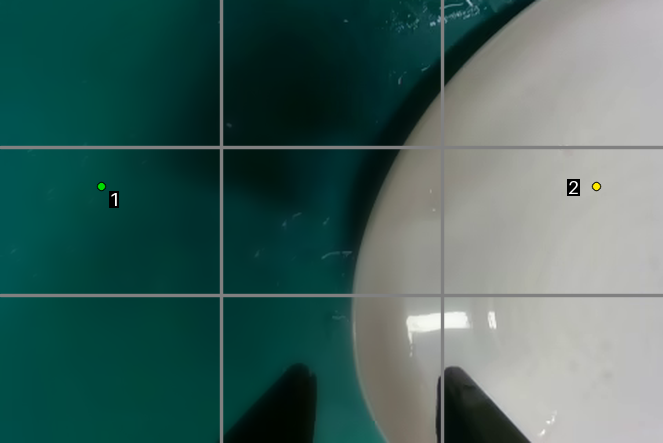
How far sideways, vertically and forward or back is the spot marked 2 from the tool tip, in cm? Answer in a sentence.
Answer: The move that takes the tool tip to the spot marked 2, in its own frame, is 6.2 cm right, 2.8 cm up and 4.6 cm forward.
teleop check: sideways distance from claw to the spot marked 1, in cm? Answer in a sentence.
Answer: I need to move sideways to line up with the spot marked 1, and the move is 7.4 cm left.
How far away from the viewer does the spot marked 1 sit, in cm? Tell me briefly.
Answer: The depth at the spot marked 1 is 12.1 cm.
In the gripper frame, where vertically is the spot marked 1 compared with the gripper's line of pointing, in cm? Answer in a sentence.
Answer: The TCP, moving up or down in the tool frame to center on the spot marked 1, needs to go 2.9 cm up.
